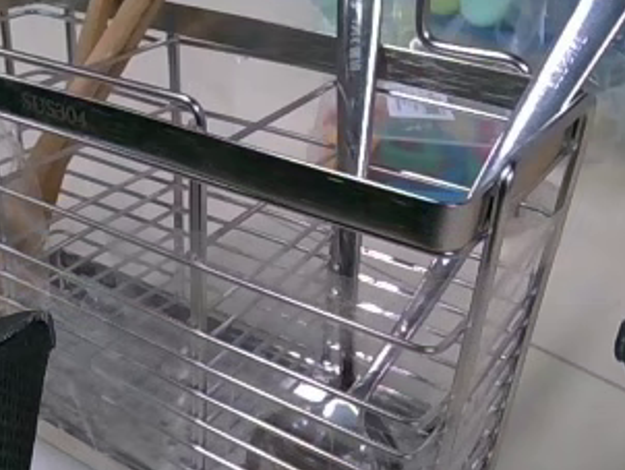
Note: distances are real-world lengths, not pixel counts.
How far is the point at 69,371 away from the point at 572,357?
218 millimetres

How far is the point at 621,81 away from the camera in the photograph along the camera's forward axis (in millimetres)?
556

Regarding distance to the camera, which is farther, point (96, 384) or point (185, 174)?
point (96, 384)

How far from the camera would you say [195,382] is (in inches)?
8.58

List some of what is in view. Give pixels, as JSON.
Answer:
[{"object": "metal spoon", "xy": [352, 108]}]

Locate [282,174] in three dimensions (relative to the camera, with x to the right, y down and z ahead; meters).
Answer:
(-0.006, -0.012, 0.168)

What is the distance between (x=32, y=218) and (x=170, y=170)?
0.218 ft

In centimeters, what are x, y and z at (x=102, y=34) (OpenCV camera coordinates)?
(-6.6, -6.3, 25.4)

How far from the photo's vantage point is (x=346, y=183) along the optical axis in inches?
6.36

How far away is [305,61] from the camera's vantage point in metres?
0.241

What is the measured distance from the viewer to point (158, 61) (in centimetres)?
26.9

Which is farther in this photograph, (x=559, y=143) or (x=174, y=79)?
(x=174, y=79)

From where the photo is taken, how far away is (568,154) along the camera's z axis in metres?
0.219

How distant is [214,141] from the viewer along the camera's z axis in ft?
0.566

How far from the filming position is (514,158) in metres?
0.174

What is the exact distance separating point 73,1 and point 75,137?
92 mm

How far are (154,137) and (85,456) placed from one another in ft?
0.414
